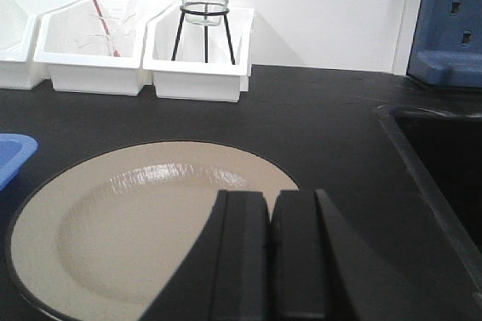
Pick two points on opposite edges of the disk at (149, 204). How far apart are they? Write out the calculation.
Physical size ≈ 19.7 cm
Edge pixels: (37, 298), (220, 146)
Size in the image = √((220 - 37)² + (298 - 146)²) = 238 px
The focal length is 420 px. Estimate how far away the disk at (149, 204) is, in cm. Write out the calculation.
Depth = focal length · physical size / size in the image = 420 · 19.7 / 238 = 34.8 cm
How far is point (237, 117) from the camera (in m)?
0.616
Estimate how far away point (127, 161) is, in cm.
40.0
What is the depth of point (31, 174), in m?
0.452
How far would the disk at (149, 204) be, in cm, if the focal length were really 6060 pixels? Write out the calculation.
Depth = focal length · physical size / size in the image = 6060 · 19.7 / 238 = 501.6 cm
